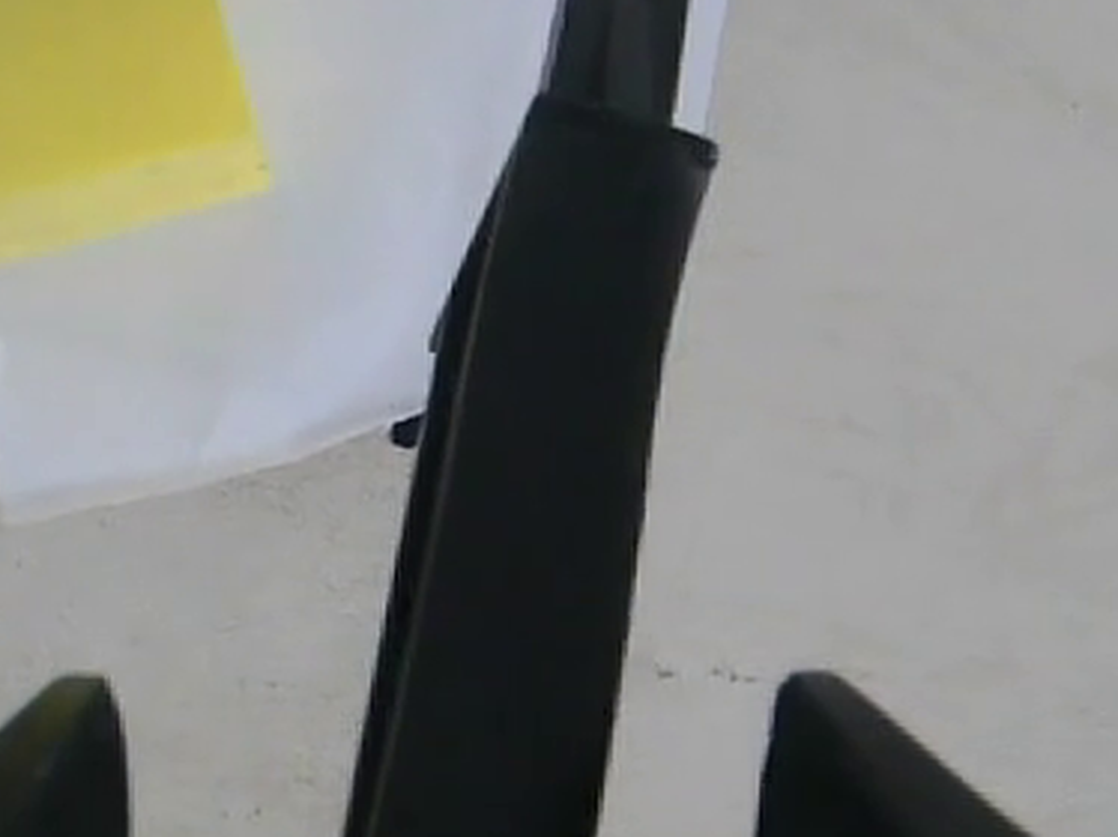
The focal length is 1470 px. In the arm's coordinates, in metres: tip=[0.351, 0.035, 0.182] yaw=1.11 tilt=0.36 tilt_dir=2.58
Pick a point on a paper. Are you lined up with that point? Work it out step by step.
Paper: at (210, 345)
Where the gripper would land: (448, 775)
Offset right in the image: about -0.037 m
Offset up in the image: about 0.039 m
Image right, in the arm's axes = (cos(yaw), sin(yaw)) = (cos(1.11), sin(1.11)) = (0.445, 0.896)
Image up, in the arm's axes = (-sin(yaw), cos(yaw)) = (-0.896, 0.445)
Move = offset right * image right + offset up * image up = -0.037 * (0.445, 0.896) + 0.039 * (-0.896, 0.445) = (-0.051, -0.016) m
Target = tip + move = (0.351, 0.035) + (-0.051, -0.016) = (0.300, 0.019) m
Distance to move = sqrt((-0.051)^2 + (-0.016)^2) = 0.053 m
Lined up (within 0.02 m)? 0.053 >= 0.02, so no
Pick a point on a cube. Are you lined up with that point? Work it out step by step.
Cube: at (19, 82)
Where the gripper would land: (448, 775)
Offset right in the image: about -0.058 m
Offset up in the image: about 0.075 m
Image right, in the arm's axes = (cos(yaw), sin(yaw)) = (cos(1.11), sin(1.11)) = (0.445, 0.896)
Image up, in the arm's axes = (-sin(yaw), cos(yaw)) = (-0.896, 0.445)
Move = offset right * image right + offset up * image up = -0.058 * (0.445, 0.896) + 0.075 * (-0.896, 0.445) = (-0.093, -0.019) m
Target = tip + move = (0.351, 0.035) + (-0.093, -0.019) = (0.258, 0.016) m
Distance to move = sqrt((-0.093)^2 + (-0.019)^2) = 0.095 m
Lined up (within 0.02 m)? 0.095 >= 0.02, so no
